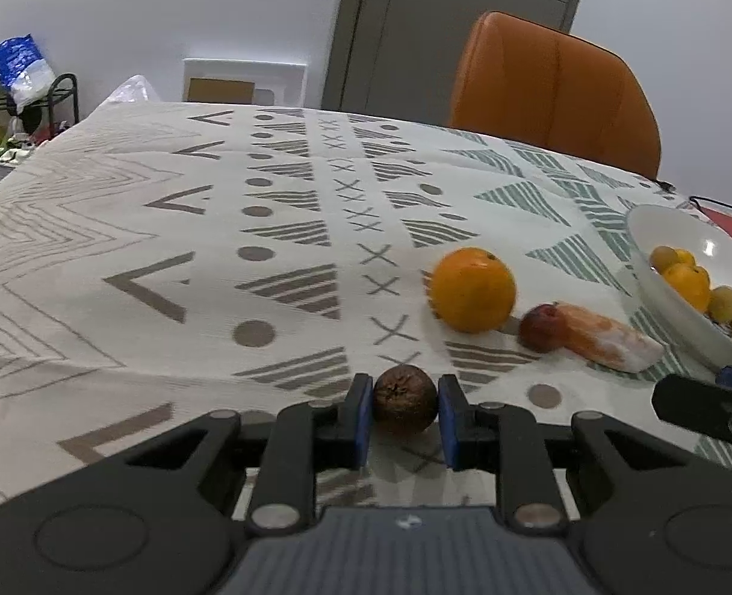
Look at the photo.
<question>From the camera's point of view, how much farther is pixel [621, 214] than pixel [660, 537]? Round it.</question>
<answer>32 cm</answer>
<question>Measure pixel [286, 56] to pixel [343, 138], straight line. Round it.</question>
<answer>129 cm</answer>
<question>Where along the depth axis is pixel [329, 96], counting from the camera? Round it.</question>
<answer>154 cm</answer>
